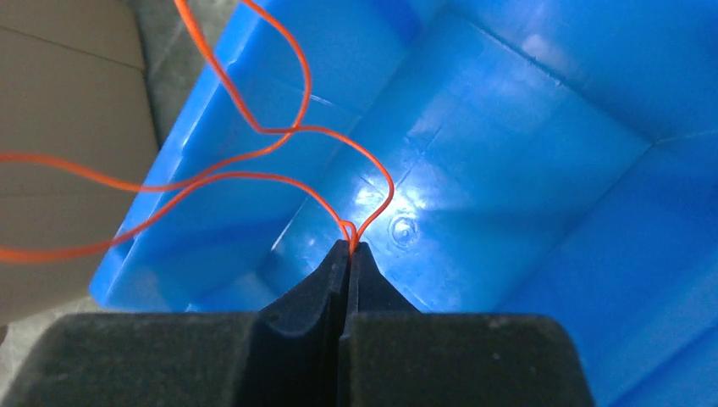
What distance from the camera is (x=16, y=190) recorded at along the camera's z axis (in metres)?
0.18

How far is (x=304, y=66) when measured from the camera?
6.07 inches

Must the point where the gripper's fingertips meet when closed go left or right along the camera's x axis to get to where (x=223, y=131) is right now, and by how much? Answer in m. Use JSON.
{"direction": "left", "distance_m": 0.051}

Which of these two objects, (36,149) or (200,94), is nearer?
(200,94)

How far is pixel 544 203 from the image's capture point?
186 mm

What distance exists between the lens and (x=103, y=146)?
0.23 metres

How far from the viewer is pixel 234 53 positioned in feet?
0.42

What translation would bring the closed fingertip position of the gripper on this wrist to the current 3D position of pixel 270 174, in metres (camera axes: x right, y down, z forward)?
(-0.043, -0.033, 0.039)

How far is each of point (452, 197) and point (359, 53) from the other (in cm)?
9.0

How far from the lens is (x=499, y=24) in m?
0.18

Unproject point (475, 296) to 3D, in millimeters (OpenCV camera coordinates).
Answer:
(60, 52, 202)

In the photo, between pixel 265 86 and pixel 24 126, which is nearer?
pixel 265 86

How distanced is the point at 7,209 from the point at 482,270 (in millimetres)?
239

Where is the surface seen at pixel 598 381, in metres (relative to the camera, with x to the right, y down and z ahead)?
(0.077, 0.060, 0.121)

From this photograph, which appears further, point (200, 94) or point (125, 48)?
point (125, 48)

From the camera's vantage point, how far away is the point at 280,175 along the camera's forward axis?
0.20m

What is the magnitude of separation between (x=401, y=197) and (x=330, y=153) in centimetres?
5.0

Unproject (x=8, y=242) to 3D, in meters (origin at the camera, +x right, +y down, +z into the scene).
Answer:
(-0.169, 0.019, 0.172)

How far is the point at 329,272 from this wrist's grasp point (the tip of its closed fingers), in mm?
45

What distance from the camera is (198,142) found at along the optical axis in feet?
0.46

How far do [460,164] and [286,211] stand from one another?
10.8 centimetres

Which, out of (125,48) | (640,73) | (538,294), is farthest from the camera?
(125,48)

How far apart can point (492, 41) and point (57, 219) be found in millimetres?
249

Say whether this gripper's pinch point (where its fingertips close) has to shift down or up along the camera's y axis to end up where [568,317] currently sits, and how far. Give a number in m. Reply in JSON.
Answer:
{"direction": "down", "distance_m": 0.029}

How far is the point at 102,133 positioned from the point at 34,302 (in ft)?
0.34

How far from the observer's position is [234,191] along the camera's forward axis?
0.578 ft

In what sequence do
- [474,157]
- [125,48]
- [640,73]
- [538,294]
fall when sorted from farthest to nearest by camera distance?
[125,48] > [474,157] > [538,294] > [640,73]
